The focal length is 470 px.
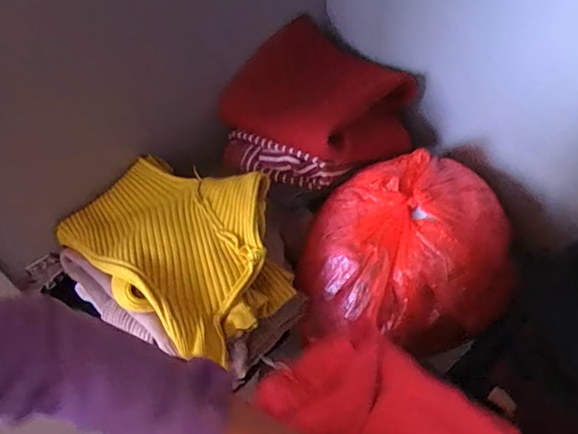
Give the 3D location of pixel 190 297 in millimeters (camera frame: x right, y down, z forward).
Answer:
(-107, 87, 513)

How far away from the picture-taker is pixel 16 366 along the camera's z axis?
278 millimetres

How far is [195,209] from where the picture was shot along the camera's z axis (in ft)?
1.840

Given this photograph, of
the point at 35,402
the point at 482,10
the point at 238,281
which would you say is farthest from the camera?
the point at 482,10

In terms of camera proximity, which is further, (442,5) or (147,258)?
(442,5)

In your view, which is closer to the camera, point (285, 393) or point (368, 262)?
point (285, 393)

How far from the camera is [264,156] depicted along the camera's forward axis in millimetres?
674

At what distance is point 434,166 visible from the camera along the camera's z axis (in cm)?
62.2

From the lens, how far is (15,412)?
0.277m

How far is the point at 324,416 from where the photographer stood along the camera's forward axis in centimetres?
38.7

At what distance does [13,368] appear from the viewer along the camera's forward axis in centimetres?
27.7

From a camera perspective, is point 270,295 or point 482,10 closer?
point 270,295

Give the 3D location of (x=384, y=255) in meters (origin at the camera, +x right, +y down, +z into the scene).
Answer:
(0.115, 0.046, 0.569)

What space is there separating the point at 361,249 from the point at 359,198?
0.073 m

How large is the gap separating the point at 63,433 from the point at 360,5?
107.7 cm

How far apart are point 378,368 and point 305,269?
0.751ft

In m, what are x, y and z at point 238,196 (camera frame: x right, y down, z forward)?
(-0.059, -0.024, 0.557)

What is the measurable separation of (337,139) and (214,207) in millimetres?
181

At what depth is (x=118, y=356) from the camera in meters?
0.315

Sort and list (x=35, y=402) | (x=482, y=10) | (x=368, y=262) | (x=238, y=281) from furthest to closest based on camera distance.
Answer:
(x=482, y=10) → (x=368, y=262) → (x=238, y=281) → (x=35, y=402)

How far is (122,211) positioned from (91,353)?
32.3 centimetres

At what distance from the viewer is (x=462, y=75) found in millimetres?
759

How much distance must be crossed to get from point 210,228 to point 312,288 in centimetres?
15.3
